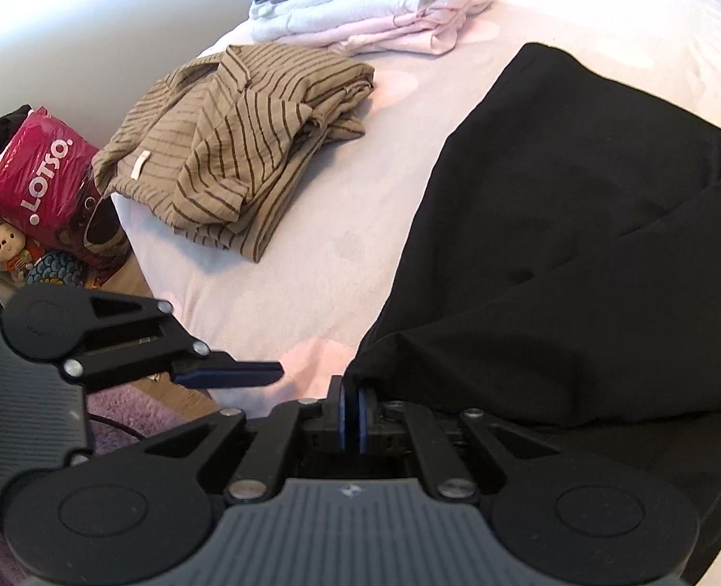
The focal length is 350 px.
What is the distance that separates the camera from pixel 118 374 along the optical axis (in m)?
0.118

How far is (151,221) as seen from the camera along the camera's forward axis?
30.0cm

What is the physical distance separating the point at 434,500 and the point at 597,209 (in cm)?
18.7

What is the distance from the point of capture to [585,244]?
16.0 centimetres

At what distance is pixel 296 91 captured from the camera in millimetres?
220

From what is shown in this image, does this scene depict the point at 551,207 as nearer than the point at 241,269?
Yes

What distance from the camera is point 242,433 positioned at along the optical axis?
8.4cm

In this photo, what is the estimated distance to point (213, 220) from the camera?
210mm

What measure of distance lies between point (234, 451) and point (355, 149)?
0.222m

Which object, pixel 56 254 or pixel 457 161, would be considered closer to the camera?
pixel 457 161

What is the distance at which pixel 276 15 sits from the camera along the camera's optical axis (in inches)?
12.35

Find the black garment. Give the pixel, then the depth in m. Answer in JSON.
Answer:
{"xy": [573, 248], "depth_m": 0.162}

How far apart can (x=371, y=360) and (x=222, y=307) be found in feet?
0.426

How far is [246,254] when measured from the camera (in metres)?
0.227

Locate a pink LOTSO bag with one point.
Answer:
[37, 182]

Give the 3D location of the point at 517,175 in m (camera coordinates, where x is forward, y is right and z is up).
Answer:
(0.190, 0.093, 0.070)

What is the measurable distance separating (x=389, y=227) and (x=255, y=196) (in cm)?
9.5

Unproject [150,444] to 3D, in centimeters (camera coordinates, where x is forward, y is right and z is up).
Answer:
(6.5, -4.8, -3.4)

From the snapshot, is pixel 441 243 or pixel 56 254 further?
pixel 56 254
